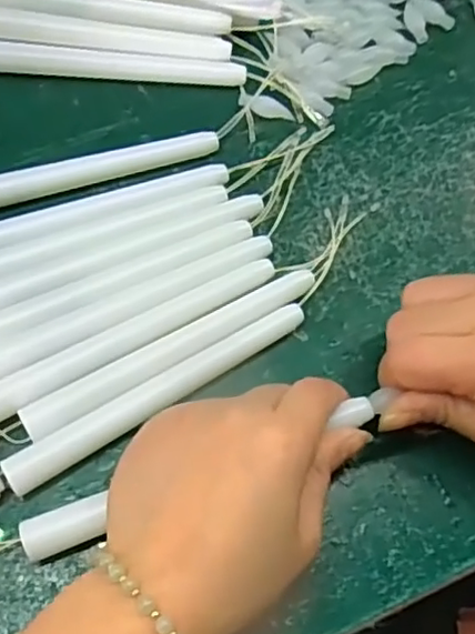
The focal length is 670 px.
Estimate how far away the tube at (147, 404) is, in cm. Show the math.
Edges: (5, 482), (302, 312)
True size ≈ 15.2 cm
Size in pixels = √((302 - 5)² + (482 - 312)²) = 342 px
Depth = focal length · true size / size in pixels = 670 · 15.2 / 342 = 29.8 cm
